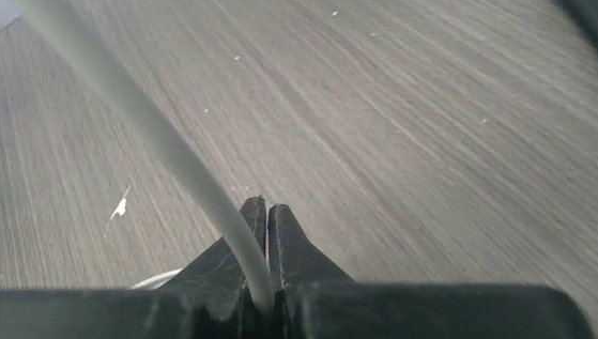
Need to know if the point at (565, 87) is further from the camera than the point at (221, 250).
yep
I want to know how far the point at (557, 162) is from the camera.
approx. 0.213 m
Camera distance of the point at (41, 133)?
approx. 0.358 m
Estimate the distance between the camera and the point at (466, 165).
approx. 0.226 m
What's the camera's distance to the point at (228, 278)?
approx. 0.085 m
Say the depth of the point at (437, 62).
approx. 0.261 m
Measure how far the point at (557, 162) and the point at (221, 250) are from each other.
approx. 0.175 m
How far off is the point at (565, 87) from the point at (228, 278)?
approx. 0.211 m
